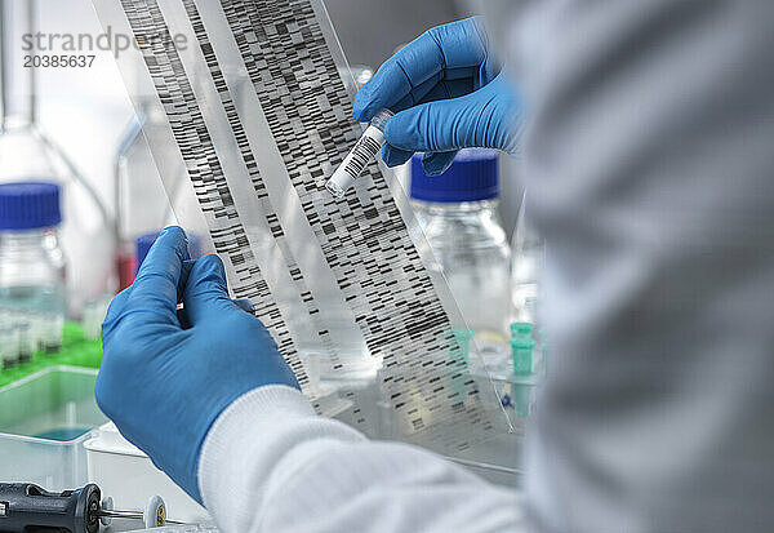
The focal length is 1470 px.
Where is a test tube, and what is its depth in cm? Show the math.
Location: (360, 155)
Opposite edges: (333, 195), (390, 111)
Apparent span = sqrt((390 - 333)**2 + (195 - 111)**2) = 102 px
Physical span ~ 5.1 cm
Distance from the camera = focal length * physical span / apparent span = 1470 * 5.1 / 102 = 73.5 cm
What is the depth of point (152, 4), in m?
0.72
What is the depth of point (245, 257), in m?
0.72
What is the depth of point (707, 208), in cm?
44.1
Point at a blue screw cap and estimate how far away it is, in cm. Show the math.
Location: (458, 178)
Opposite edges: (410, 186), (498, 172)
Apparent span = sqrt((498 - 410)**2 + (186 - 172)**2) = 89 px
Physical span ~ 5.6 cm
Distance from the camera = focal length * physical span / apparent span = 1470 * 5.6 / 89 = 92.5 cm
